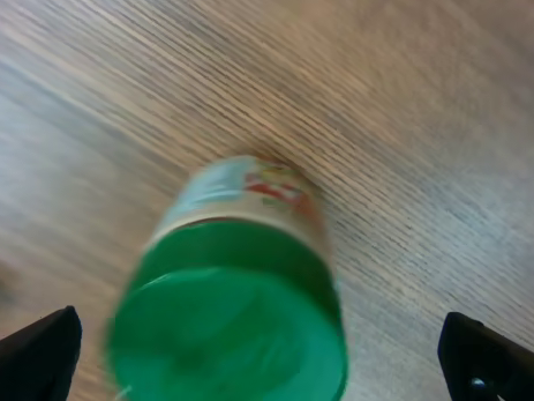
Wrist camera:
**Question:** Work out how far left or right the green-lidded jar at (228, 335) is from the claw. Answer in m.
**Answer:** Left by 0.007 metres.

